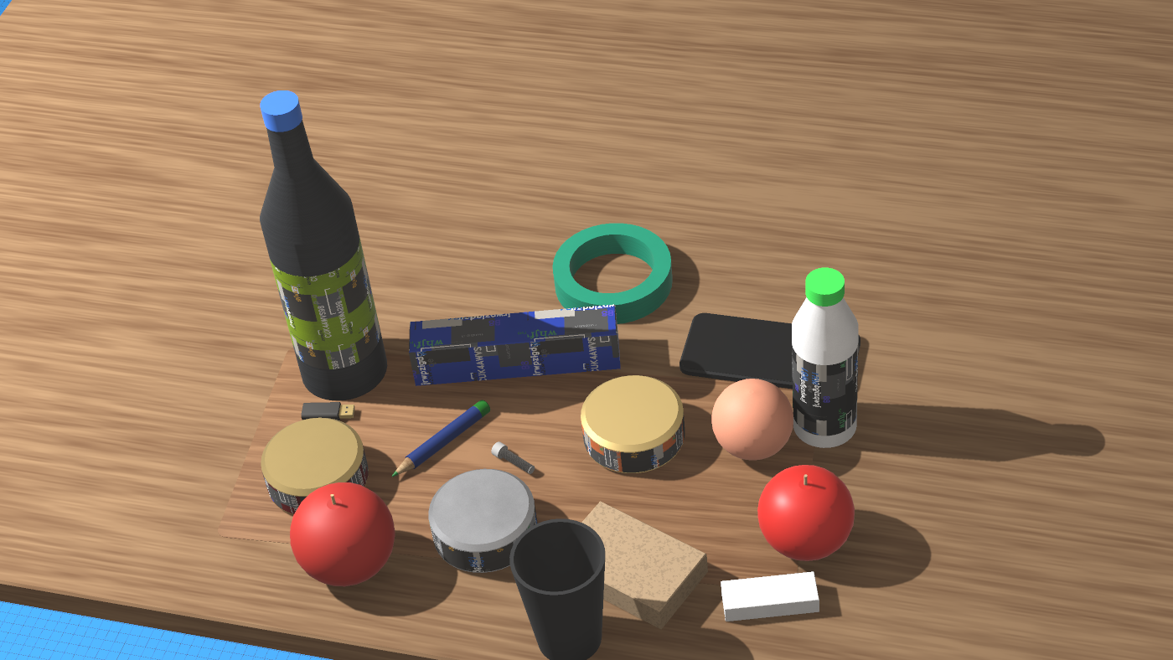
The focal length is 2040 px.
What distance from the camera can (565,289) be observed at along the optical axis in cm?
180.1

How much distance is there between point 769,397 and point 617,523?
160 millimetres

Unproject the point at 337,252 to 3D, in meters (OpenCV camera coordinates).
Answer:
(-0.202, -0.063, 1.648)

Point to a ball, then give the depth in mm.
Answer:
[752,419], 1630 mm

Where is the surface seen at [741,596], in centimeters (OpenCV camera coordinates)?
(11.9, 20.4, 156.1)

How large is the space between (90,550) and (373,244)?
0.405m

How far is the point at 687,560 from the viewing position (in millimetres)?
1579

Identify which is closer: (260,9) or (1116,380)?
(1116,380)

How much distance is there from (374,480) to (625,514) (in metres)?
0.223

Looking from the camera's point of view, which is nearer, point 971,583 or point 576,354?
point 971,583

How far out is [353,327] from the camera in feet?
5.609

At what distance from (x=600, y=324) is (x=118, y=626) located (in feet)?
3.880

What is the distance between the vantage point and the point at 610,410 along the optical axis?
5.513 feet

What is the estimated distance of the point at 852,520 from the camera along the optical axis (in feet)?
5.167

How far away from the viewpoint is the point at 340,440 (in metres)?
1.682

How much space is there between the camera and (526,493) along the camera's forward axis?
1626 millimetres

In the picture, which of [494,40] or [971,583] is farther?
[494,40]

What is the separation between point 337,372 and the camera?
173.6cm

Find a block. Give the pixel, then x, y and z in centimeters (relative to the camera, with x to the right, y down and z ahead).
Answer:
(770, 596), at (14.1, 20.4, 155.9)
